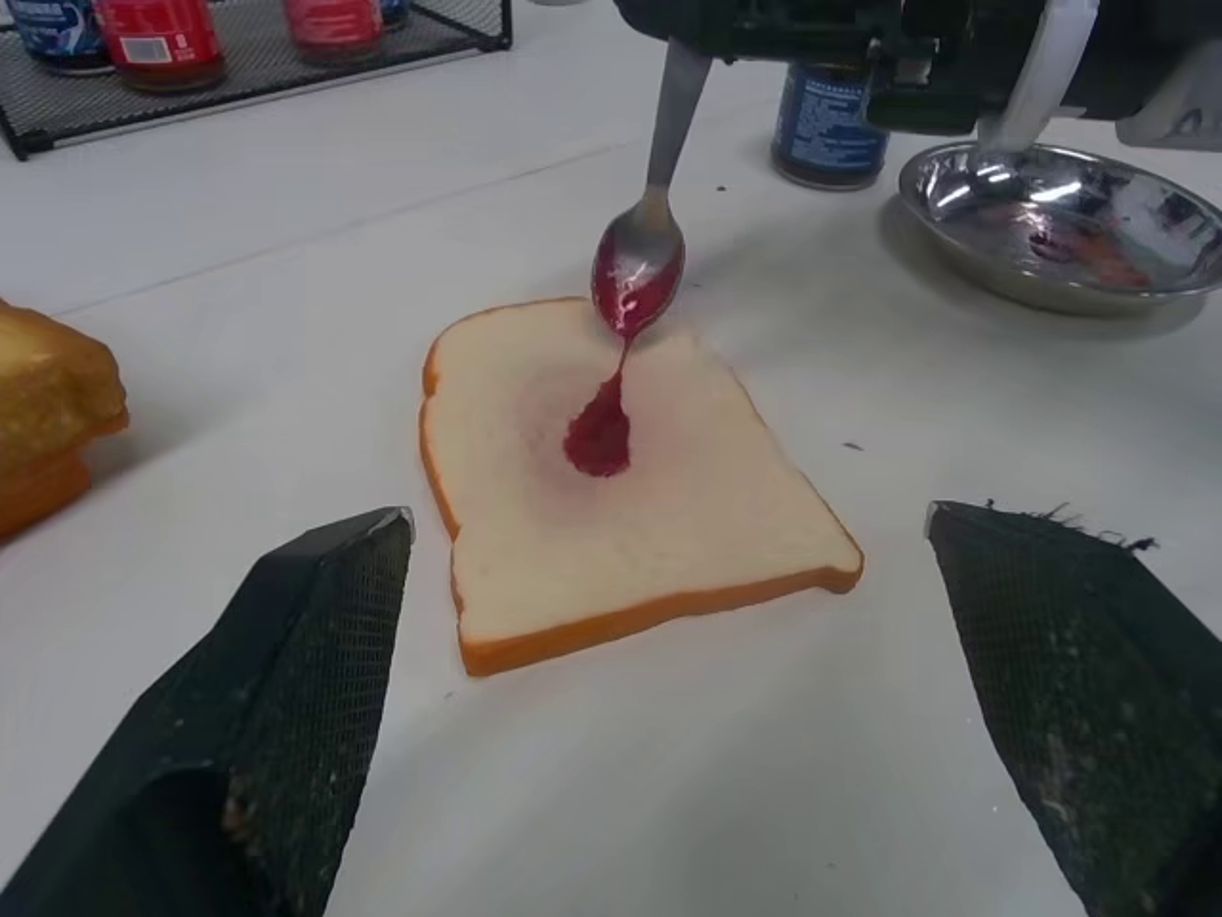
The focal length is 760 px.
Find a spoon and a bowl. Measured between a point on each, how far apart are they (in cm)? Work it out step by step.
Spoon: at (638, 258), depth ≈ 24.0 cm
Bowl: at (1066, 230), depth ≈ 35.0 cm
Offset in the image plane ≈ 21.2 cm
Depth offset = 35.0 - 24.0 = 11.0 cm
Straight-line distance = √(offset in the image plane² + depth offset²) = √(21.2² + 11.0²) = 23.9 cm
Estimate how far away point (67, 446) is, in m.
0.202
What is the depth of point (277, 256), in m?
0.315
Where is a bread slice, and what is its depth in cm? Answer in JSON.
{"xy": [569, 562], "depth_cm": 19.8}
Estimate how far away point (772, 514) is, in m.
0.215
